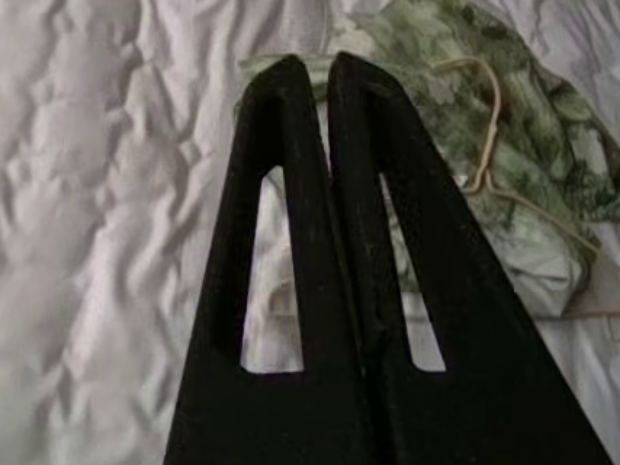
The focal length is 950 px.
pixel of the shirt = <540, 134>
